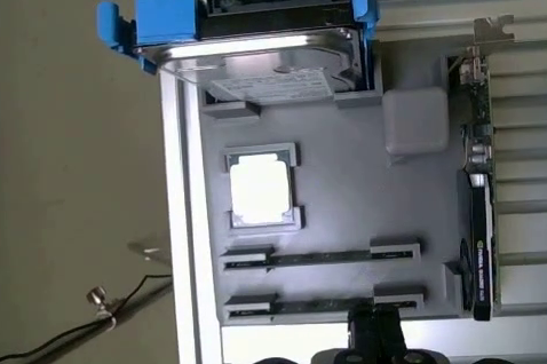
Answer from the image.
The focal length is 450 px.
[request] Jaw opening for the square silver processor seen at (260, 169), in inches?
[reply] 2 inches
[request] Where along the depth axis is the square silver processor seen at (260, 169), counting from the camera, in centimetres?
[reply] 33 centimetres
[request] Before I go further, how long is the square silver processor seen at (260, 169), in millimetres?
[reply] 65 millimetres
